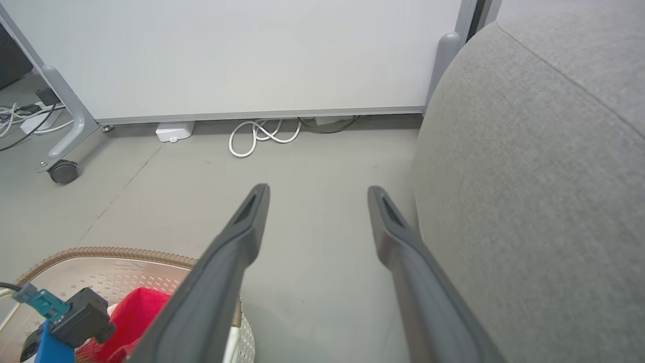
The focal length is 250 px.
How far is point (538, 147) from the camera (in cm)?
13.6
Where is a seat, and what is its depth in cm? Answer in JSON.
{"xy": [529, 177], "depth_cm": 13.6}
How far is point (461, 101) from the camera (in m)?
0.23
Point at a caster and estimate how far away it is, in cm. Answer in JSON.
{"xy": [63, 172], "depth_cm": 61.1}
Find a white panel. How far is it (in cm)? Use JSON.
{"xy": [227, 51], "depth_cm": 53.8}
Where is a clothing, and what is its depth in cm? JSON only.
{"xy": [133, 312], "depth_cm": 31.7}
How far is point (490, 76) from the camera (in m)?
0.20
